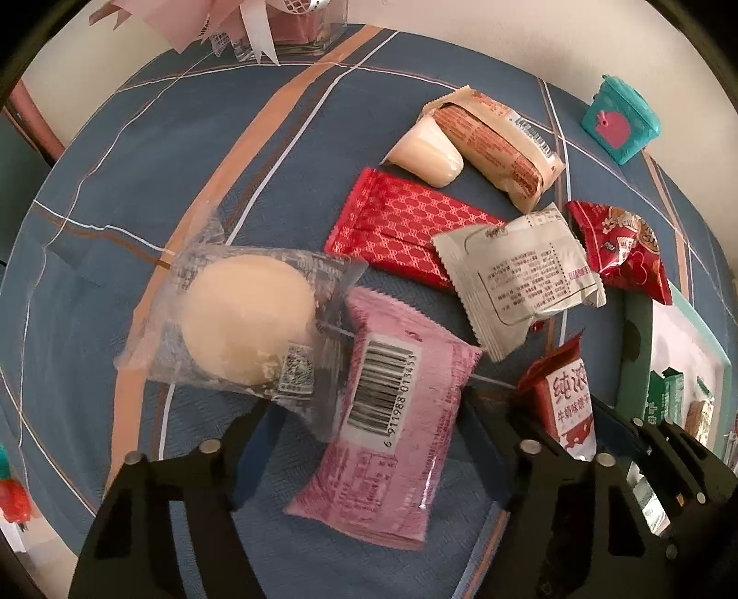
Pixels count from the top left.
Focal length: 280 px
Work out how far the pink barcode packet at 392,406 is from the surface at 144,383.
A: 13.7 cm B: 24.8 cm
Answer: A
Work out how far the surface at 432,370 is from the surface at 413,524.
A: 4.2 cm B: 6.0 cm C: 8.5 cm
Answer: B
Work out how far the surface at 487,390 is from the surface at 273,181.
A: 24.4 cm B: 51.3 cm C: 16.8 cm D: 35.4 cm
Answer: C
